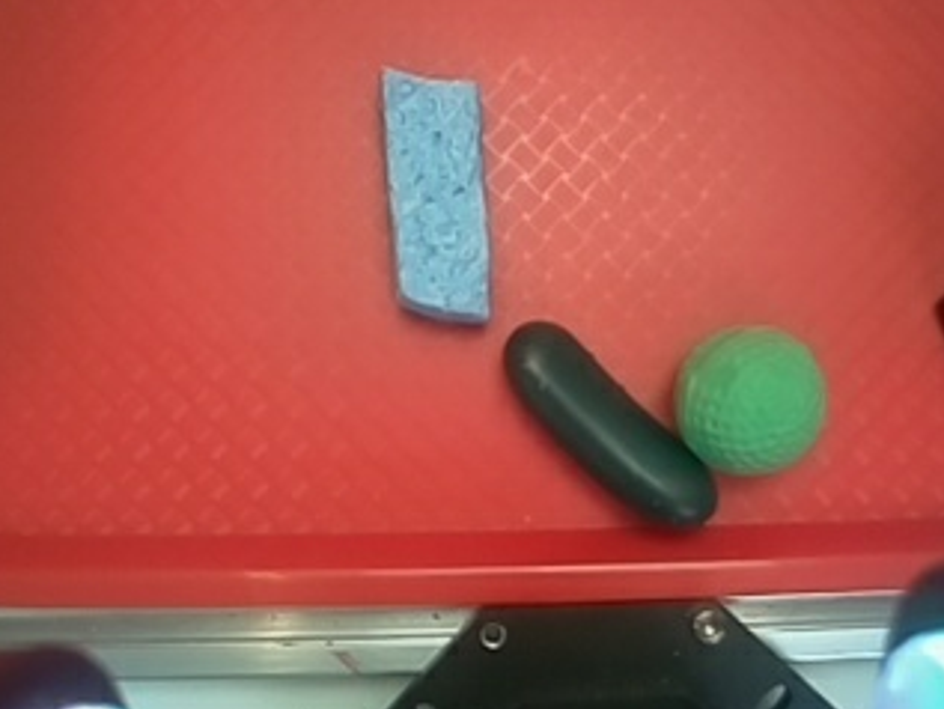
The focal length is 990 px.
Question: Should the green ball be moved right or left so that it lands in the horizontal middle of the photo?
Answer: left

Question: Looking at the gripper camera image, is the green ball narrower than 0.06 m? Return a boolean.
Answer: True

